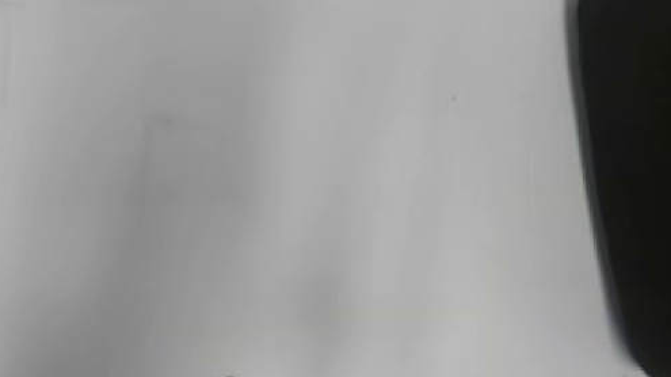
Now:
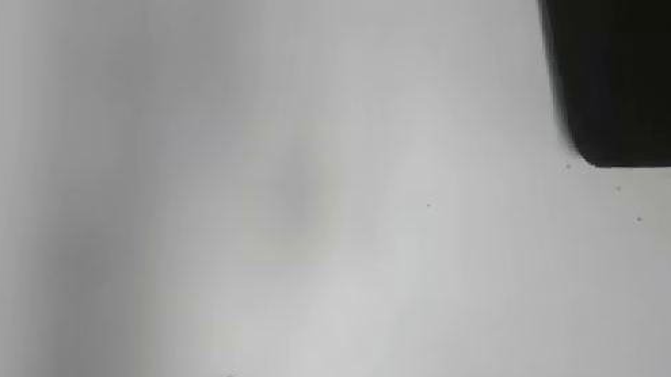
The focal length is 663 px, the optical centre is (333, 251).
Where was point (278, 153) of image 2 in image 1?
[255, 324]
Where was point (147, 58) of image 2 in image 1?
[108, 214]
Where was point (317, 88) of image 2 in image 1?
[303, 251]
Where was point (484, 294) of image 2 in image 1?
out of view
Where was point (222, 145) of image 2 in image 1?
[190, 313]
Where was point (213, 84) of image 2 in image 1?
[183, 244]
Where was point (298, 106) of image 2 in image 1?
[281, 270]
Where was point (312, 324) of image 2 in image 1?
out of view
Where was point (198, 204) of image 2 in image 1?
out of view
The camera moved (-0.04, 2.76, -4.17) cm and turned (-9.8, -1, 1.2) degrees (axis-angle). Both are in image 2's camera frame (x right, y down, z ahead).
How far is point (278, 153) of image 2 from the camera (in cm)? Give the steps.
Same point in image 1: (255, 324)
Lens distortion: small
Corrected for the turn = (255, 324) rotated by (9.8, 1, -1.2) degrees = (267, 212)
Parallax in y = 212 - 153 = 59 px
Pixels from centre = 212 - 251 = -39 px
Depth = (focal length × move down - pixels from centre × move ahead) / parallax = (663 × 2.76 - (-39) × (-4.17)) / 59 = (1829.88 - 162.63) / 59 = 1667.25 / 59 = 28.3 cm
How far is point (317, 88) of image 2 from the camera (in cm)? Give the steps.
Same point in image 1: (303, 251)
Lens distortion: small
Corrected for the turn = (303, 251) rotated by (9.8, 1, -1.2) degrees = (313, 137)
Parallax in y = 137 - 88 = 49 px
Pixels from centre = 137 - 251 = -114 px
Depth = (focal length × move down - pixels from centre × move ahead) / parallax = (663 × 2.76 - (-114) × (-4.17)) / 49 = (1829.88 - 475.38) / 49 = 1354.5 / 49 = 27.6 cm
